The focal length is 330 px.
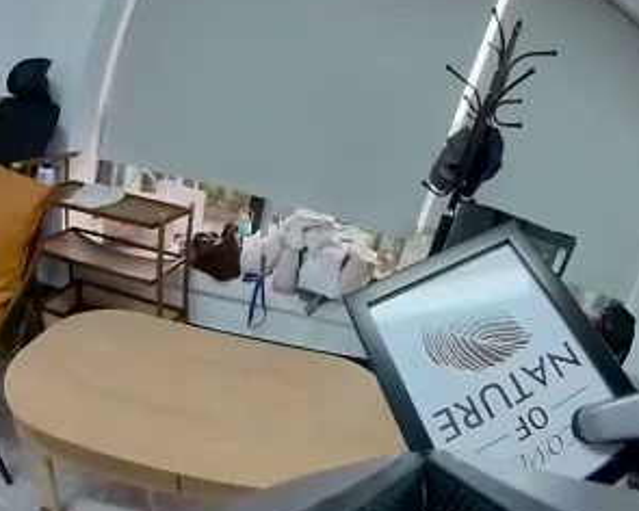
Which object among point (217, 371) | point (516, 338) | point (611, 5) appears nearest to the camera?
point (516, 338)

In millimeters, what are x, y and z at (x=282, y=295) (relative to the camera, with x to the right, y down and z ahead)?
(-176, 187, 1576)

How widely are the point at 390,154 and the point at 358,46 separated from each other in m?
0.542

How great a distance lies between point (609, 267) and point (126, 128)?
115.11 inches

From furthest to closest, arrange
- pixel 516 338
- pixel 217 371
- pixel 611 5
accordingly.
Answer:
pixel 611 5 → pixel 217 371 → pixel 516 338

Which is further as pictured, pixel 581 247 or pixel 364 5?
pixel 581 247

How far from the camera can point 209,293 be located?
159.6 cm

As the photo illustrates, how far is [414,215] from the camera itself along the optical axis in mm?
1628

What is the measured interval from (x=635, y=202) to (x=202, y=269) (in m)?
2.529

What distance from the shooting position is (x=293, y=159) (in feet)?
5.255

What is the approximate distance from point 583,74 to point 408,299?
1.981 metres

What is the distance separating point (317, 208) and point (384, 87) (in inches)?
26.42

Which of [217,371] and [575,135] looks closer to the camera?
[217,371]

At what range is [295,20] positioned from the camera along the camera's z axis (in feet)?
4.671

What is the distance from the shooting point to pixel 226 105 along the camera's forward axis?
1.556m

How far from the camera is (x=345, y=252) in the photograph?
1.583 metres

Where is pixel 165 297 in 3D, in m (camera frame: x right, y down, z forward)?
(-0.748, 0.191, 1.594)

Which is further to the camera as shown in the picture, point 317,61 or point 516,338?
point 317,61

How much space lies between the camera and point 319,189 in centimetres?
163.1

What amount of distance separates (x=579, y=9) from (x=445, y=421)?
218.3 cm

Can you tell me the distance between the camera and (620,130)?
4.376 ft

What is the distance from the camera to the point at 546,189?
4.846 feet

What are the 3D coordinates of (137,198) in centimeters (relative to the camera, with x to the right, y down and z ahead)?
(-78.2, -24.7, 139.9)
